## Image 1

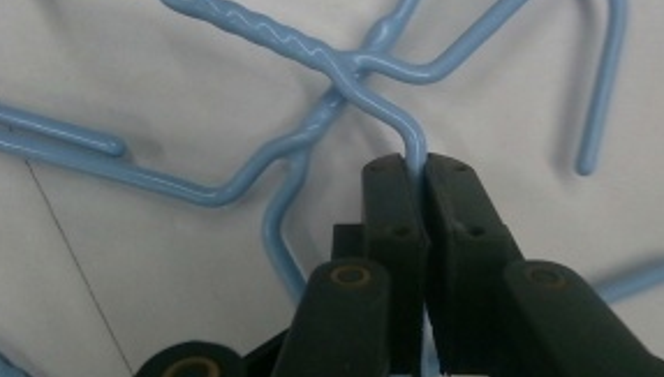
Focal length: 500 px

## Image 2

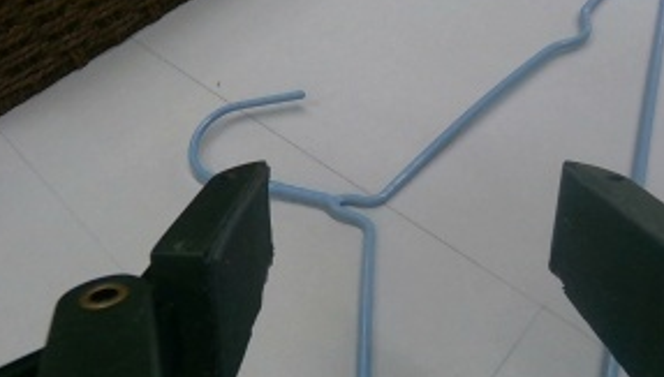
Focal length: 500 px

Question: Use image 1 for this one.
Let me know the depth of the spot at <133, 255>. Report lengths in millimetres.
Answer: 118 millimetres

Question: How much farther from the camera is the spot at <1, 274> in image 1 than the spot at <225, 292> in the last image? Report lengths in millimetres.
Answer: 41 millimetres

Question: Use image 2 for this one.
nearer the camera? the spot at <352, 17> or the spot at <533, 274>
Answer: The spot at <533, 274>

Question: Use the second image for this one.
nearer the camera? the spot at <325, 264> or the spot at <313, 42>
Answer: The spot at <325, 264>

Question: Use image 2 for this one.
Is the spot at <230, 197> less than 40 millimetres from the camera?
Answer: Nope

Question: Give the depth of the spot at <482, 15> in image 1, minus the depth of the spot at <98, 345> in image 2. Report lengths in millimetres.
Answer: 57 millimetres

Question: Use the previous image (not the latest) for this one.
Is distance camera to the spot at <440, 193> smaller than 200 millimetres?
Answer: Yep

